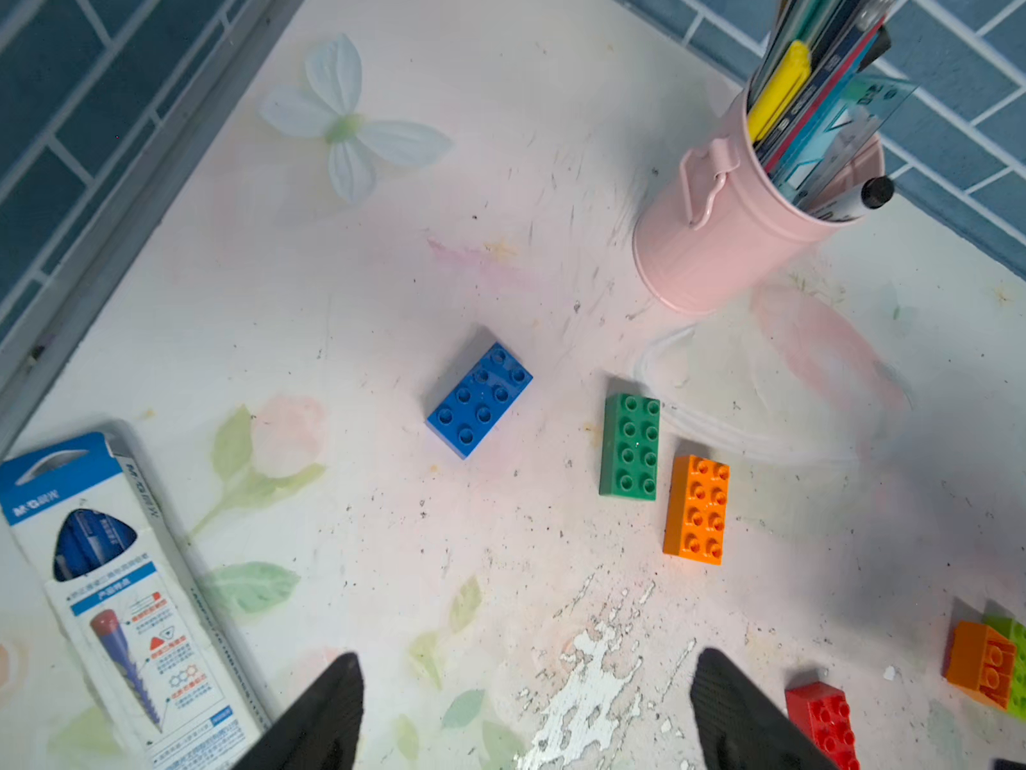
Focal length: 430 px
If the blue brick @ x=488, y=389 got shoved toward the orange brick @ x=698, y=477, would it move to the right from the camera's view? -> Yes
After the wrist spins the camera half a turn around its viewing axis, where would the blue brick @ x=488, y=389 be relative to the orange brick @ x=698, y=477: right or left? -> Right
